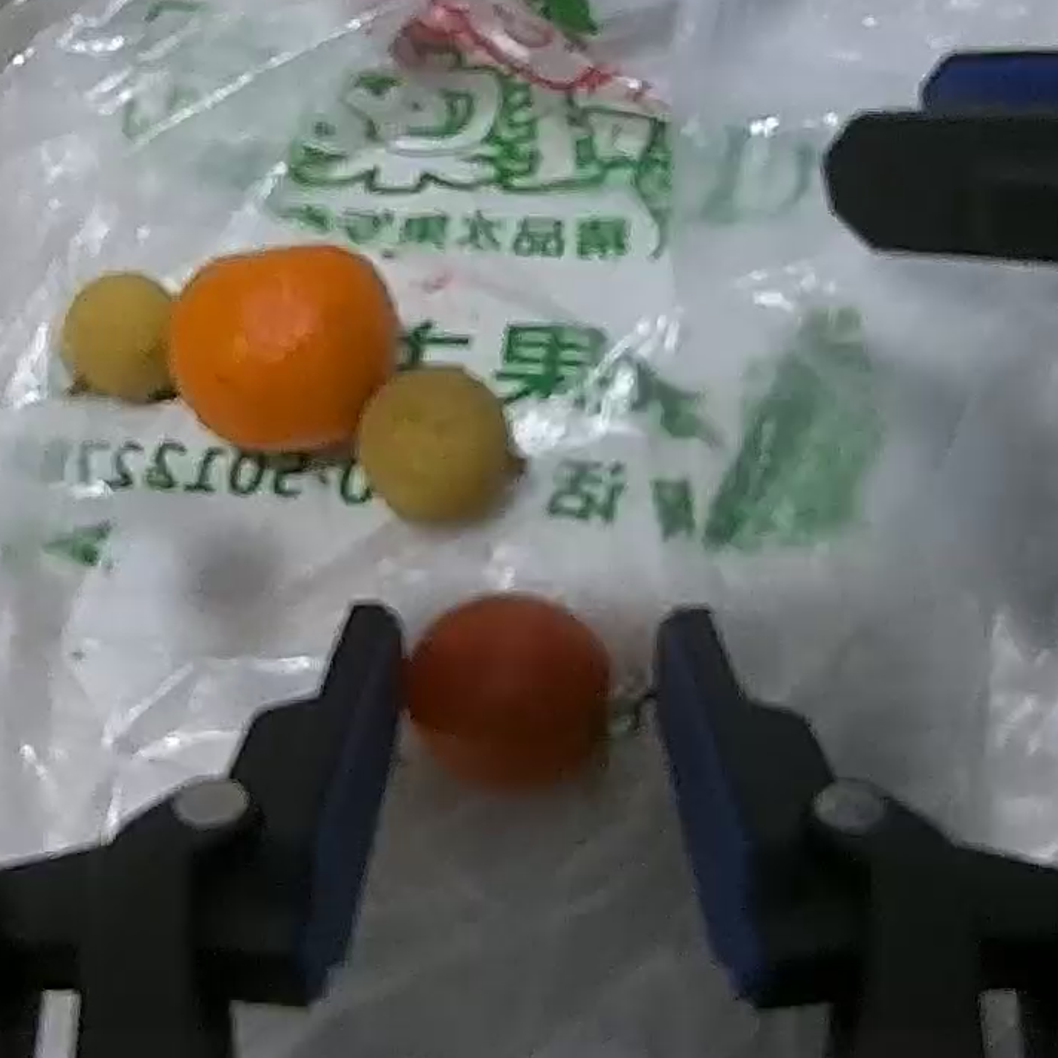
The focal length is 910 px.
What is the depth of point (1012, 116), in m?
0.091
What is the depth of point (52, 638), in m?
0.140
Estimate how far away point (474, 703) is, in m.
0.111
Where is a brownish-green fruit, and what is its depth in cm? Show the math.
Location: (434, 445)
Opposite edges: (414, 370), (452, 523)
Span in the image = √((452 - 414)² + (523 - 370)²) = 158 px
True span ≈ 2.5 cm
Depth = focal length · true span / span in the image = 910 · 2.5 / 158 = 14.4 cm
